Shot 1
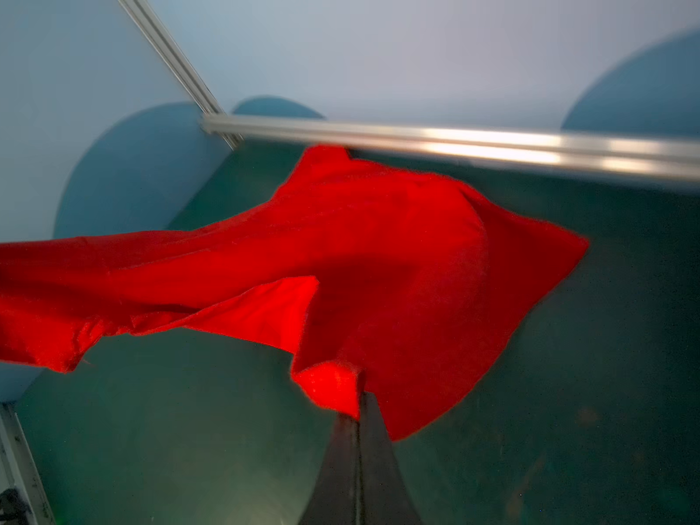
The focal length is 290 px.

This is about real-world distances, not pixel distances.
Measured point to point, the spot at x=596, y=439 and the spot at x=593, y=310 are 12.4cm apart.
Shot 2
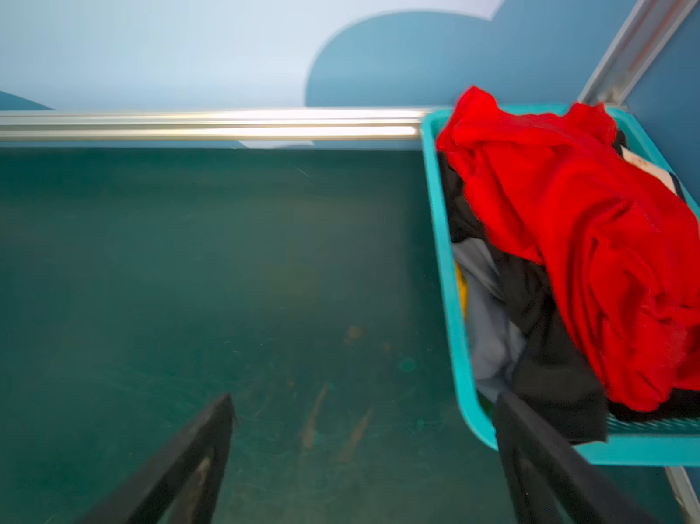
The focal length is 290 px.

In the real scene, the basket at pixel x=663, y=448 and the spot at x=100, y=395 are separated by 50.9cm, point to point.
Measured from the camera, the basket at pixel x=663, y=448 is 20.1cm away.
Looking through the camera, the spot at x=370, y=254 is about 40.1cm away.
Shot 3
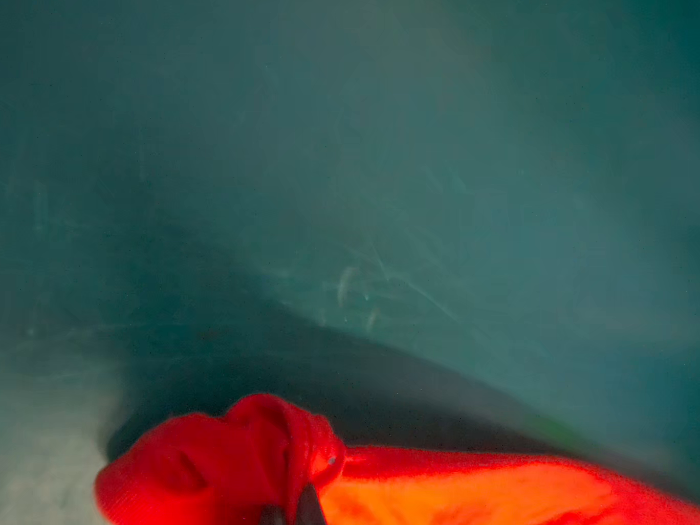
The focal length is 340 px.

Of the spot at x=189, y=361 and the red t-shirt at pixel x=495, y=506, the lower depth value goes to the spot at x=189, y=361.
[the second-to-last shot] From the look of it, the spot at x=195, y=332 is 36.6cm from the camera.
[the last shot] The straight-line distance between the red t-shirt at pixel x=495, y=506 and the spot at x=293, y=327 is 14.8cm.
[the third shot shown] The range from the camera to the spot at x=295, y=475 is 8.8cm.
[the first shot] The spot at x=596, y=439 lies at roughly 28.1cm from the camera.
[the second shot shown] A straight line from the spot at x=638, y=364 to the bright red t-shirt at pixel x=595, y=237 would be 9.1cm long.
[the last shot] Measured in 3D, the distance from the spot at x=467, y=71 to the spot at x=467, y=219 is 5.7cm.
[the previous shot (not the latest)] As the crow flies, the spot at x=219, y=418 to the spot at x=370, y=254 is 32.1cm.
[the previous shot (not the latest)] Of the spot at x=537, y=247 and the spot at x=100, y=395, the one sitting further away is the spot at x=100, y=395.
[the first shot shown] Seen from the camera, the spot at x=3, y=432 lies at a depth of 54.8cm.
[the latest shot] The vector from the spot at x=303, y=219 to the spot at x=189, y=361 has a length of 6.2cm.
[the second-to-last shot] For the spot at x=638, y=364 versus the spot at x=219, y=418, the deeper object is the spot at x=638, y=364.
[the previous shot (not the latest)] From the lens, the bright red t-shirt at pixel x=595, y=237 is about 23.0cm away.
